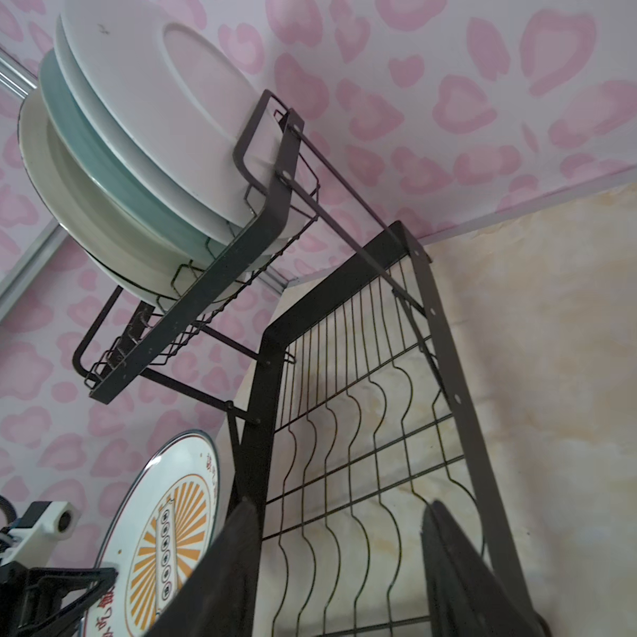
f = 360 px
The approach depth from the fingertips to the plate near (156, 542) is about 15.6 cm.
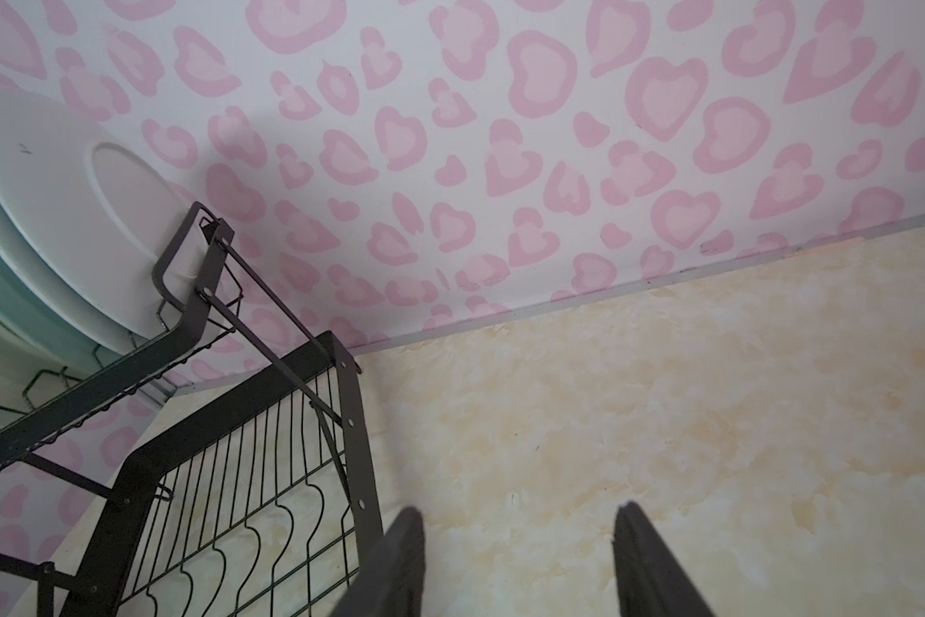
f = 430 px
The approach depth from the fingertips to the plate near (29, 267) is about 15.5 cm.
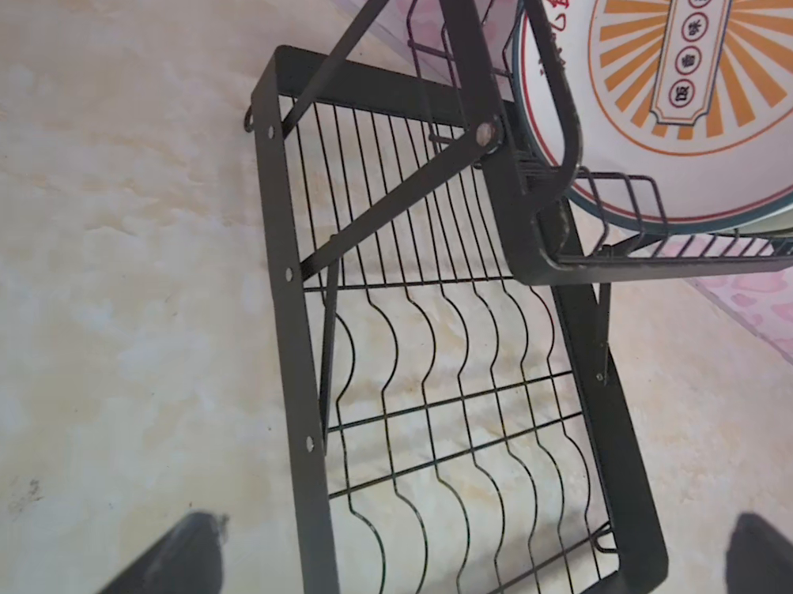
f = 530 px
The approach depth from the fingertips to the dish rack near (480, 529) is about 20.8 cm.
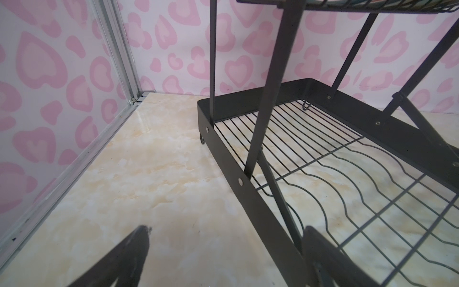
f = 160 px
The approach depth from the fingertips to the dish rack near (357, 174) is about 14.4 cm.
